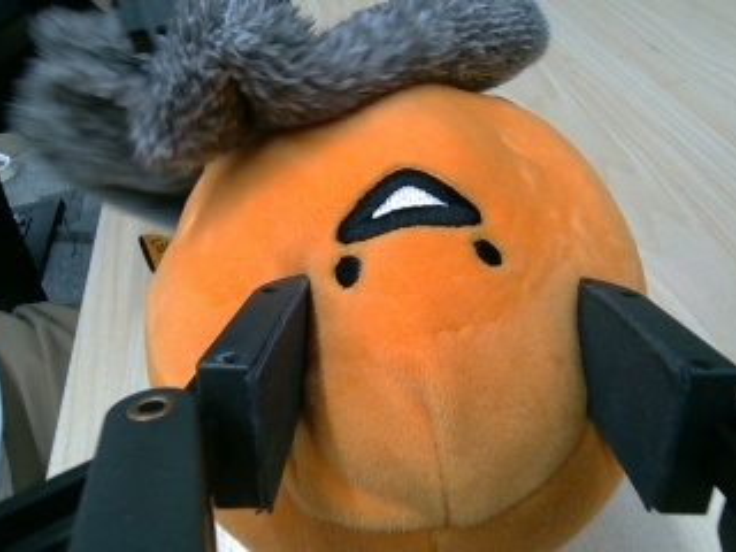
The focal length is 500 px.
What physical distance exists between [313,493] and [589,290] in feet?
0.197

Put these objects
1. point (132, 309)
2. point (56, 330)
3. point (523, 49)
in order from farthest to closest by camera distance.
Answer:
point (56, 330)
point (132, 309)
point (523, 49)

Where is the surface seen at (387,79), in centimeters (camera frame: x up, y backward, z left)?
(4.3, -10.9, -0.4)

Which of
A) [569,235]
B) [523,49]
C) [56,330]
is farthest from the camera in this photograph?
[56,330]

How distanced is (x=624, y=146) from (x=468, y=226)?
0.669ft

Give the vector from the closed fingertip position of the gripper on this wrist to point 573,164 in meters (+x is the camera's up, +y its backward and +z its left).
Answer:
(0.033, -0.006, -0.035)

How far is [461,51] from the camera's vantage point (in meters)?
0.124

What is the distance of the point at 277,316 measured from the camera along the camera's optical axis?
7.9 cm

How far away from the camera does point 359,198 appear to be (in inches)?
3.75

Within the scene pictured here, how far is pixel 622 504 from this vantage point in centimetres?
13.9

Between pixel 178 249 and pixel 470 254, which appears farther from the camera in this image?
pixel 178 249

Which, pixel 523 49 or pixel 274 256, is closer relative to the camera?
pixel 274 256

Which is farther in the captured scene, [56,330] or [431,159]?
[56,330]

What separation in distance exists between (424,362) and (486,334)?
0.041 ft

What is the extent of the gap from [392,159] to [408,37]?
35mm

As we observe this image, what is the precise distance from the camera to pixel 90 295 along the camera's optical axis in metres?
0.215

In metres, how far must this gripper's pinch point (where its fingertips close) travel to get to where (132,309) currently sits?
0.146

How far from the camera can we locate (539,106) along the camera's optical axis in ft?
0.927

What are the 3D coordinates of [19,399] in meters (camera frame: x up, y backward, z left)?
(-0.066, -0.278, 0.188)

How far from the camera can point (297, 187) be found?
10.0cm

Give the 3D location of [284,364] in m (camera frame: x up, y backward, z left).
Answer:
(-0.014, -0.077, 0.013)

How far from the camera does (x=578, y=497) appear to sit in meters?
0.087

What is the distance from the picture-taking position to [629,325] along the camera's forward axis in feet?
0.247

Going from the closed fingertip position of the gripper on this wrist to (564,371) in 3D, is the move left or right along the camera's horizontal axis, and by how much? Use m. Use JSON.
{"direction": "right", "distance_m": 0.021}

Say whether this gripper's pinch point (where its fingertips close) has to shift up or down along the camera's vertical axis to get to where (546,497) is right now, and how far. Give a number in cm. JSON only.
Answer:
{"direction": "down", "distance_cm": 3.2}

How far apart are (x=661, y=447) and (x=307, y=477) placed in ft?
0.180

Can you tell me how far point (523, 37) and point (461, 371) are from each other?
9.5 centimetres
